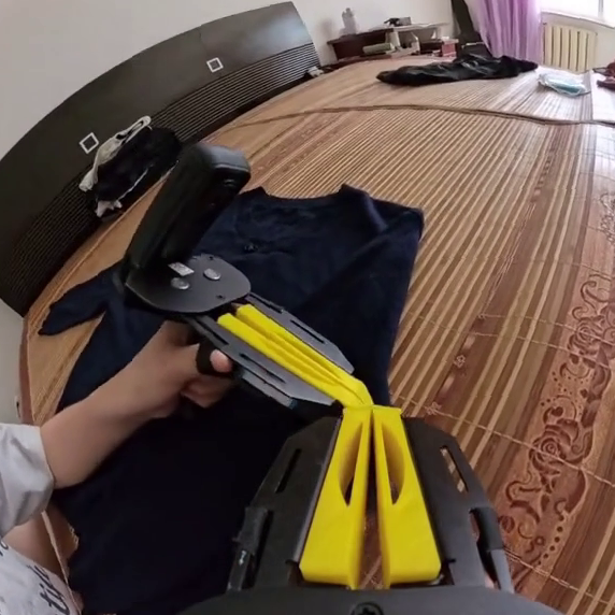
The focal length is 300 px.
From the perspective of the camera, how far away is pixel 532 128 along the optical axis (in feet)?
1.546

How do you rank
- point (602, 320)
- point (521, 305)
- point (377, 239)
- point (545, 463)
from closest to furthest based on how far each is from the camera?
point (545, 463) → point (602, 320) → point (521, 305) → point (377, 239)

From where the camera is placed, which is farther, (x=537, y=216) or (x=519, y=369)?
(x=537, y=216)

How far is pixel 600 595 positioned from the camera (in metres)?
0.062

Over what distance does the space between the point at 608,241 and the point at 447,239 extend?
0.625ft

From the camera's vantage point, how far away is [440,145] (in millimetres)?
514

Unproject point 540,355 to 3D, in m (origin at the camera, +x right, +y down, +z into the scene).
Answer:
(0.182, 0.030, 0.190)

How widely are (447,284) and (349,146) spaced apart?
1.536 ft

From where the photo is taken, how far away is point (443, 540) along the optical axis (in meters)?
0.049

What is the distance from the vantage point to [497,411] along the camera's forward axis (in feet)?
0.602

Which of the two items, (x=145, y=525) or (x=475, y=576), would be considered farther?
(x=145, y=525)

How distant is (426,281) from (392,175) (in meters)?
0.262

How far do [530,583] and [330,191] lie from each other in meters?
0.571

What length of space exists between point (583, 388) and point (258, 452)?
0.927 ft

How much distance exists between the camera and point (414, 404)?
0.766 ft

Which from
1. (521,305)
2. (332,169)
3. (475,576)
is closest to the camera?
(475,576)

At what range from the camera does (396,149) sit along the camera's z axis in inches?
21.66

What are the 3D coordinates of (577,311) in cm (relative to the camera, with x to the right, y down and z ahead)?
(22.9, -0.9, 19.3)

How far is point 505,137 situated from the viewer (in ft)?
1.552

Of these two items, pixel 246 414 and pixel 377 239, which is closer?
pixel 246 414

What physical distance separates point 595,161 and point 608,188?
9.4cm

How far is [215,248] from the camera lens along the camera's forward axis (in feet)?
1.769

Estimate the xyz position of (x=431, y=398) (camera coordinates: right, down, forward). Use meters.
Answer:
(0.103, 0.074, 0.229)
